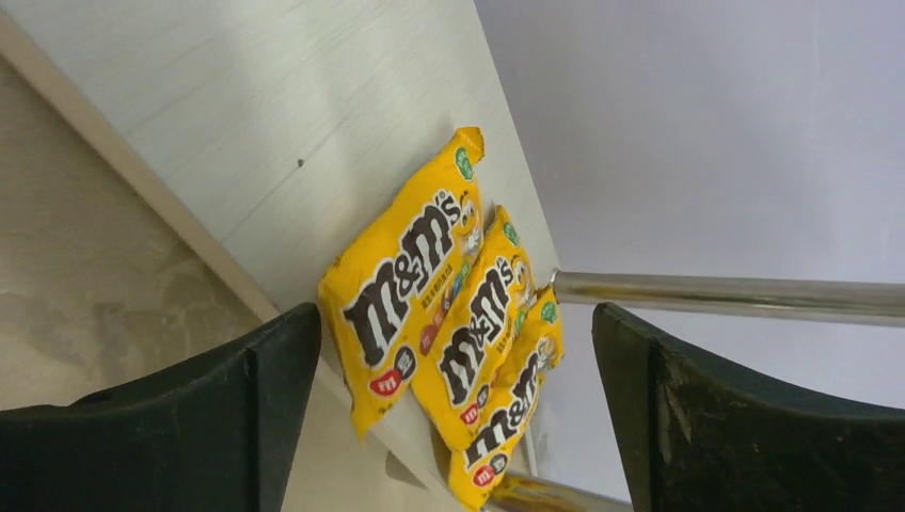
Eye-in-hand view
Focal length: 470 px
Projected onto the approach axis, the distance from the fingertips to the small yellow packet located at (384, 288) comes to 0.8 centimeters.
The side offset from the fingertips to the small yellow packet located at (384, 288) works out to 2.4 centimeters to the left.
